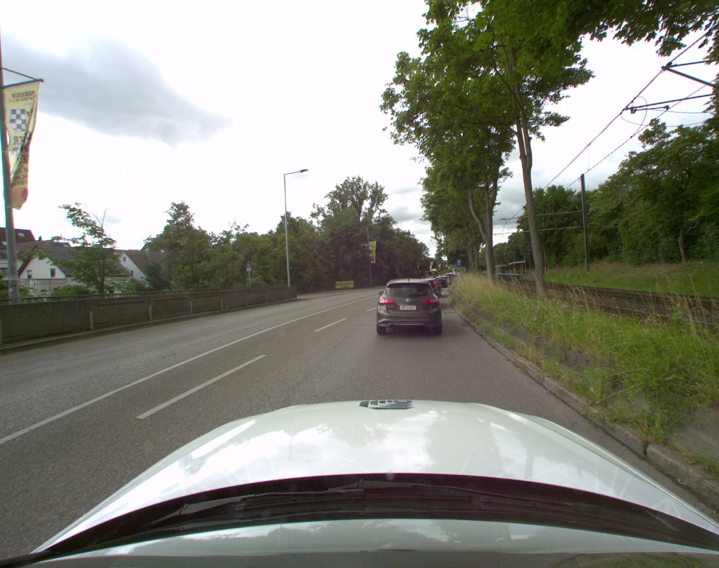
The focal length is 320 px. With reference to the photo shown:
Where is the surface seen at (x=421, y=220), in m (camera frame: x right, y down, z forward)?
(5.57, -5.63, 28.39)

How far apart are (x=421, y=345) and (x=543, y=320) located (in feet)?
8.62

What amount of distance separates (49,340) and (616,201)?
40086 millimetres

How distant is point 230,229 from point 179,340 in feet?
98.9

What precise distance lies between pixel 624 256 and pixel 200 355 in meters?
36.9

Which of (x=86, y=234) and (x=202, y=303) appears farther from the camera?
(x=86, y=234)

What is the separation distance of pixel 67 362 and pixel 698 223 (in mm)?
30059

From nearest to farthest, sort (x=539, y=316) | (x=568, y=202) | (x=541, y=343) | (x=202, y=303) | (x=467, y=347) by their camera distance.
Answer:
(x=541, y=343), (x=539, y=316), (x=467, y=347), (x=202, y=303), (x=568, y=202)

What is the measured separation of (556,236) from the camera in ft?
140

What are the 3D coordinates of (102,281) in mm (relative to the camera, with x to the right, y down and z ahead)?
(-14684, -132, 19602)

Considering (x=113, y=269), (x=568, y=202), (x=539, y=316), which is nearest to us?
(x=539, y=316)

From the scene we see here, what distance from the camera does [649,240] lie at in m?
23.0

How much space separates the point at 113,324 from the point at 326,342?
7518 millimetres

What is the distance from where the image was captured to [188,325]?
11832 mm

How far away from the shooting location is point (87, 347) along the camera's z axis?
8.09 metres

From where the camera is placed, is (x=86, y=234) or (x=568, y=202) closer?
(x=86, y=234)

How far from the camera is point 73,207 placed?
1778cm

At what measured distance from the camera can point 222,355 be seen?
270 inches

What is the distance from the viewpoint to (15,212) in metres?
9.75

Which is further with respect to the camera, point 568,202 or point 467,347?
point 568,202

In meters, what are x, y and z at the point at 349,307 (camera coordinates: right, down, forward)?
(-0.50, 1.25, 17.26)

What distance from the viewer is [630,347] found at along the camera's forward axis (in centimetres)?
365

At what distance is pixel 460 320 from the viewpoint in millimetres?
11223
